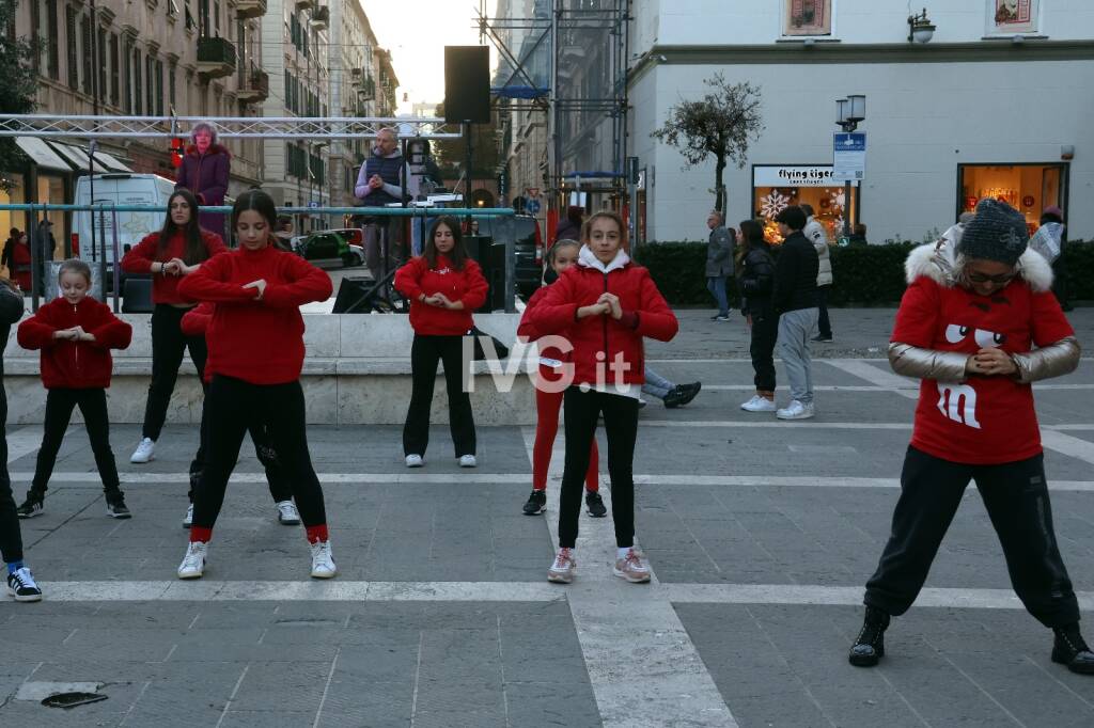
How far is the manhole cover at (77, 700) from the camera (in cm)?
414.1
